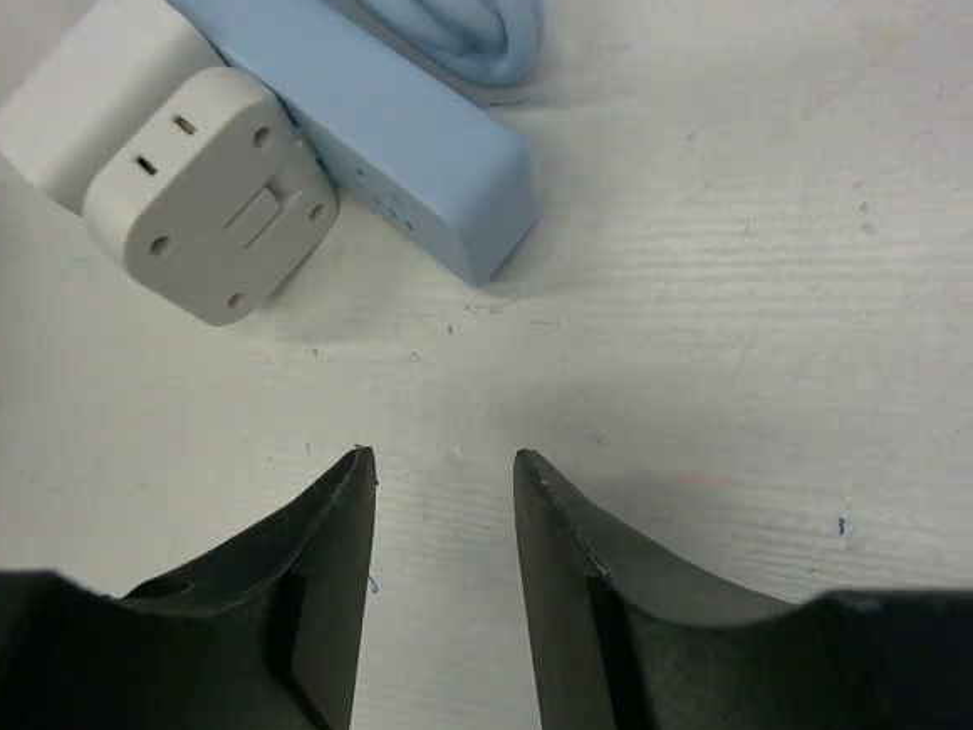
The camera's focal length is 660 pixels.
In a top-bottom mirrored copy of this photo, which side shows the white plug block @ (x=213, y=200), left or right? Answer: left
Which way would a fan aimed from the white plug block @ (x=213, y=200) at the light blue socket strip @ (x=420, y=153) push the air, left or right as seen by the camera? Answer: right
